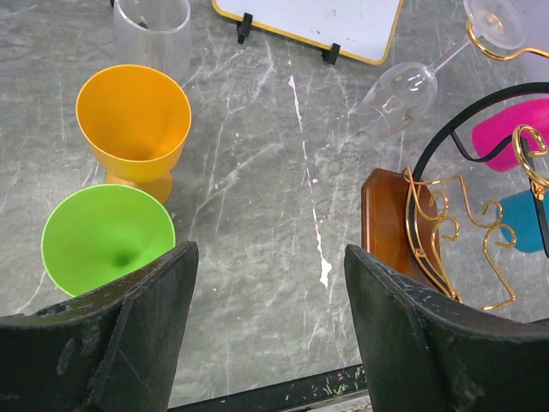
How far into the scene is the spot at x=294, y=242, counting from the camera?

Approx. 45.2 centimetres.

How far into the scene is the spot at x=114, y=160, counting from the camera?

Approx. 24.4 centimetres.

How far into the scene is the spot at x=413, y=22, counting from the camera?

Approx. 66.8 centimetres.

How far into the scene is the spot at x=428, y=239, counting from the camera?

Approx. 51.3 centimetres.

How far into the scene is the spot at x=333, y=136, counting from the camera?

Approx. 52.2 centimetres.

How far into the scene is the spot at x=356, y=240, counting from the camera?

Approx. 48.6 centimetres.

